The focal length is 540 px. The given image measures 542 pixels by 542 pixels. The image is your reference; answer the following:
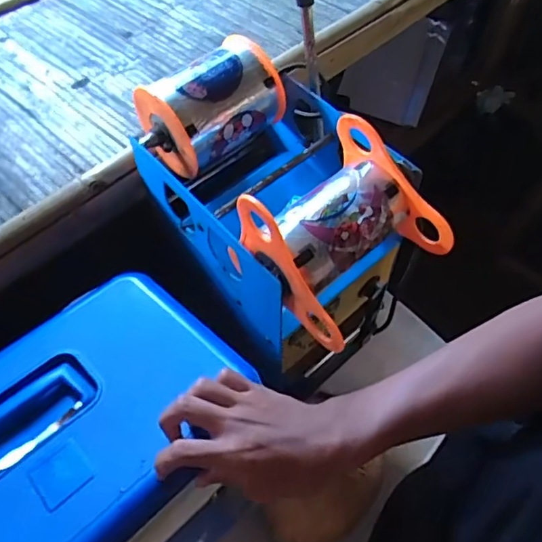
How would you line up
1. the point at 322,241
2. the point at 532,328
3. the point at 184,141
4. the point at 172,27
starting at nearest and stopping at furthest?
the point at 532,328 → the point at 322,241 → the point at 184,141 → the point at 172,27

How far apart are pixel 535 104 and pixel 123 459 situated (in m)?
1.48

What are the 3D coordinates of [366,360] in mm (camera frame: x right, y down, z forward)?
(162, 148, 937)

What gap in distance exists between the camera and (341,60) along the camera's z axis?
83.9cm

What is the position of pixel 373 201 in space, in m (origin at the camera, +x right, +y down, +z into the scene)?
(0.098, -0.067, 0.512)

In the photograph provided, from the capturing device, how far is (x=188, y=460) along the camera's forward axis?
438mm

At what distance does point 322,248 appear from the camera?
0.49 metres

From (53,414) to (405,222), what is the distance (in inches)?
15.46

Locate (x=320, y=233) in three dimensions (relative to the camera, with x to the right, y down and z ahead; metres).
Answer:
(0.045, -0.035, 0.492)

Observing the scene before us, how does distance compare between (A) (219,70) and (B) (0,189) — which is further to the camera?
(B) (0,189)

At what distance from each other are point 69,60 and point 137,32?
0.12m

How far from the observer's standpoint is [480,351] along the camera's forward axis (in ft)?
1.49

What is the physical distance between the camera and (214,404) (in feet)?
1.51

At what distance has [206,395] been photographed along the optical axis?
0.47 meters

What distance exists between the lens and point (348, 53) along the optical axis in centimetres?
84.3

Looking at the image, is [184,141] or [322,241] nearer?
[322,241]

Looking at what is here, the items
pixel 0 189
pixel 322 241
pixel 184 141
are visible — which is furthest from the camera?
pixel 0 189

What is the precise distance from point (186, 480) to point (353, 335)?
1.390 ft

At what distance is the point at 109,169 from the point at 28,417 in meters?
0.29

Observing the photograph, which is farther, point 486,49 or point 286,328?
point 486,49

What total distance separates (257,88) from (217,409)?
0.36 m

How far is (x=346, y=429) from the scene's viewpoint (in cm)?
46.0

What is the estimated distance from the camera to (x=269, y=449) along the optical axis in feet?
1.46
